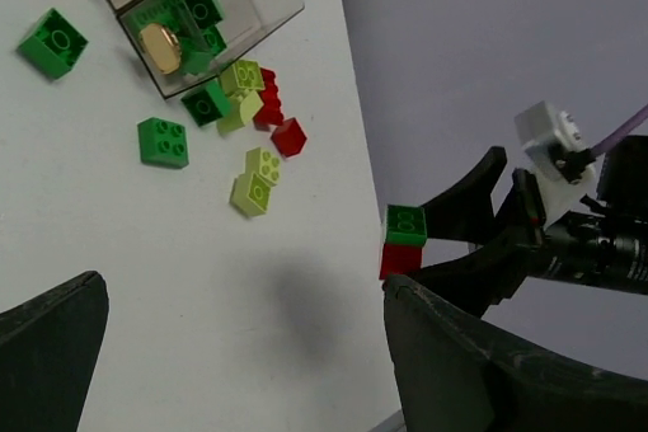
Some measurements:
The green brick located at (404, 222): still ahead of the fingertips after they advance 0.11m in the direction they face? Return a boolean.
true
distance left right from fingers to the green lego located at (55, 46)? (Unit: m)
Something like 0.135m to the left.
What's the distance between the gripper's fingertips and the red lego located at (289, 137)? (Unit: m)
0.430m away.
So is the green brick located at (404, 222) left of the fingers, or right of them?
That's right.
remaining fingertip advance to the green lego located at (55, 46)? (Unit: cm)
I'd say 22.3cm.
